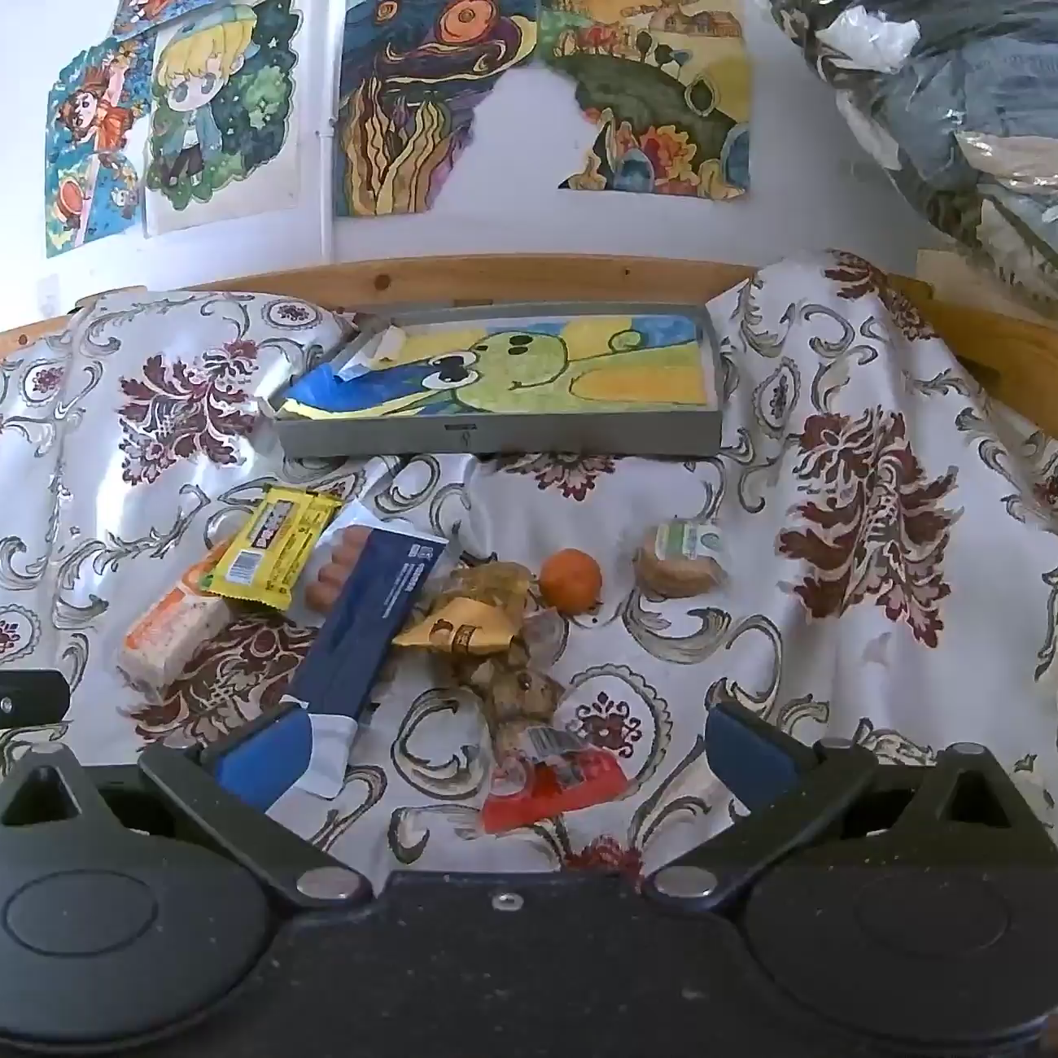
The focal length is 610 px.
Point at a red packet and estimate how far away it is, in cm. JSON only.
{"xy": [548, 773], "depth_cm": 23.0}
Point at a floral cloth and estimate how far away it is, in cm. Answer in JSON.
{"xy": [933, 578], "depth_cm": 24.4}
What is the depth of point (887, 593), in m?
0.237
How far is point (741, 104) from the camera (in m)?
0.559
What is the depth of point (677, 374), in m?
0.505
